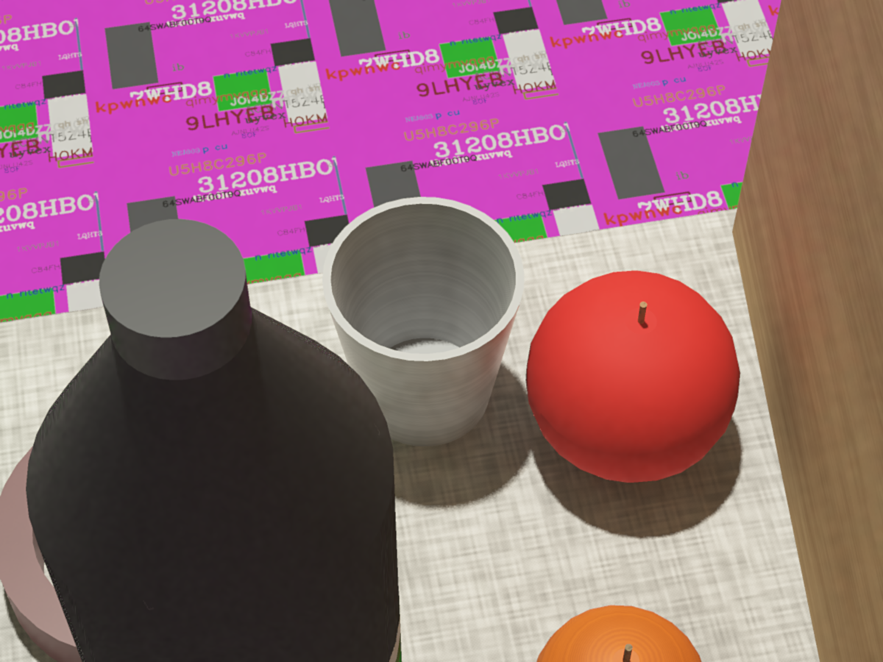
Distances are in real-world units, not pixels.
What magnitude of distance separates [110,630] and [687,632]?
29.8cm

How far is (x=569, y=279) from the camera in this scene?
77.0 centimetres

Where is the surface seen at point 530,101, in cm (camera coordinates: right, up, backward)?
(7.7, 19.9, -163.4)

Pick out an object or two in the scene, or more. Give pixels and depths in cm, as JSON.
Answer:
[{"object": "cup", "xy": [424, 306], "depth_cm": 73.6}]

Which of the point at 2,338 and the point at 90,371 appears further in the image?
the point at 2,338

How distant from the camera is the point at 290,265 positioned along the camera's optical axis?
5.033 feet

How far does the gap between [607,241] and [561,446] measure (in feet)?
0.41

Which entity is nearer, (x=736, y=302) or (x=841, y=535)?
(x=841, y=535)

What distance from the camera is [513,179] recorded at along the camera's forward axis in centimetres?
158.5

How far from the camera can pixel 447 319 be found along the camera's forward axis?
73.9cm

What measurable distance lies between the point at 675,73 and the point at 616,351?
102.4 centimetres

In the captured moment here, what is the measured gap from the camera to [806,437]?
2.214 ft

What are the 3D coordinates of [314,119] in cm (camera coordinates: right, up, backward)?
(-10.9, 18.2, -162.2)

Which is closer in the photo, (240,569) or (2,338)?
(240,569)

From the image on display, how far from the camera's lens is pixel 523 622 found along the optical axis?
68.4cm

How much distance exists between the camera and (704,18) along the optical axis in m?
1.69

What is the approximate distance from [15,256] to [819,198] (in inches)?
40.23

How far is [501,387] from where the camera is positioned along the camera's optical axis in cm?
74.1
